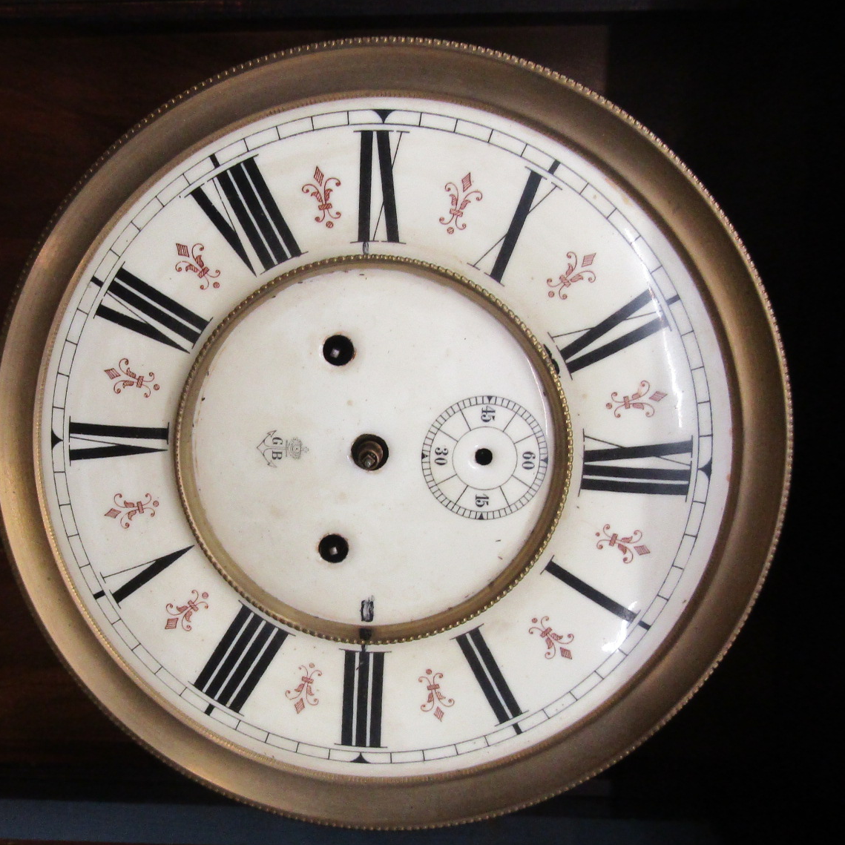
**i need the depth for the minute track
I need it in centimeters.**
30.8 cm

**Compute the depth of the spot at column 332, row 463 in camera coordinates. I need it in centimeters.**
30.1 cm

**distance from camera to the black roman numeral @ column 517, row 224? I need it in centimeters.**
29.5 cm

